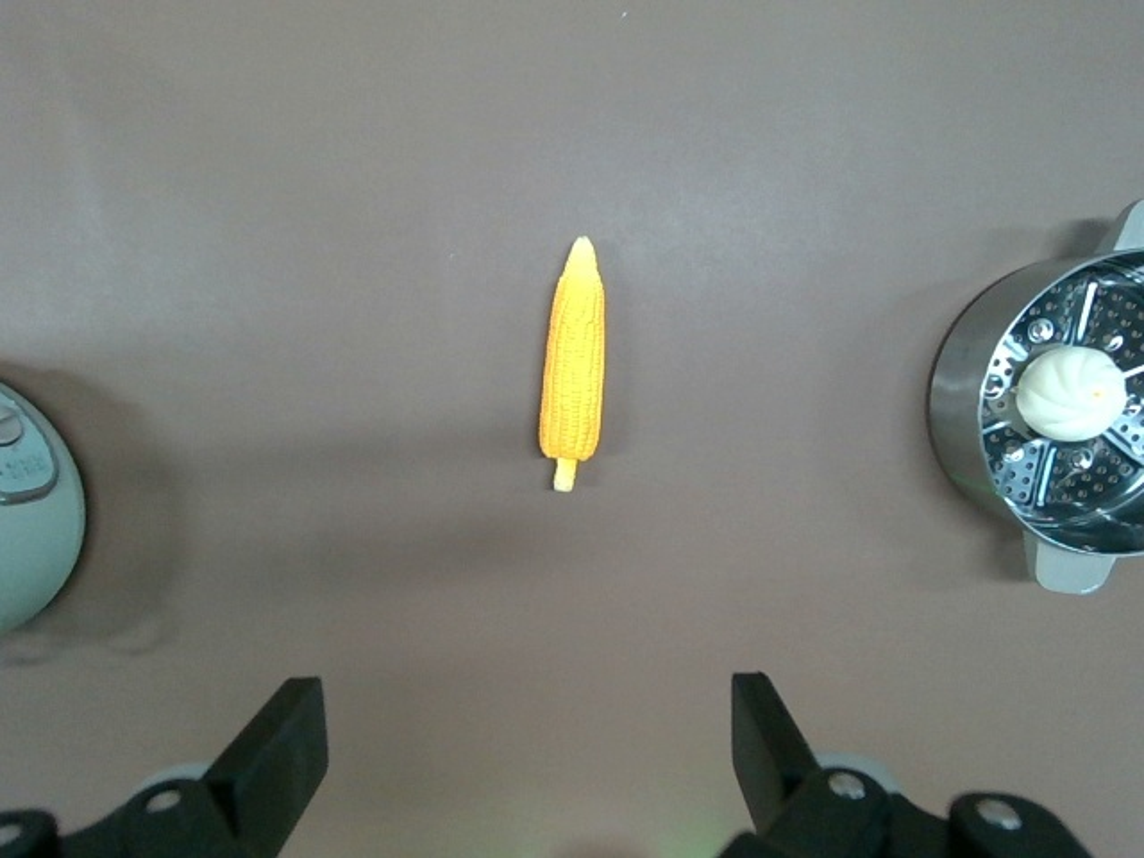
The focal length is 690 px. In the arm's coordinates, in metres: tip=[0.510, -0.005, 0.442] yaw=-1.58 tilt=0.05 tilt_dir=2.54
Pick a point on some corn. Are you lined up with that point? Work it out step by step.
Corn: pixel (574, 361)
Going straight down, the gripper lands at: (571, 429)
Error right in the picture ≈ 0.004 m
Error up in the picture ≈ 0.054 m
Picture right, in the arm's axes = (cos(yaw), sin(yaw)) = (cos(-1.58), sin(-1.58)) = (-0.009, -1.000)
Picture up, in the arm's axes = (-sin(yaw), cos(yaw)) = (1.000, -0.009)
Move = error right * picture right + error up * picture up = 0.004 * (-0.009, -1.000) + 0.054 * (1.000, -0.009) = (0.054, -0.004) m
New position = tip + move = (0.510, -0.005) + (0.054, -0.004) = (0.564, -0.009) m
Distance to move = sqrt(0.054^2 + (-0.004)^2) = 0.054 m
Lined up (within 0.02 m)? 0.054 >= 0.02, so no
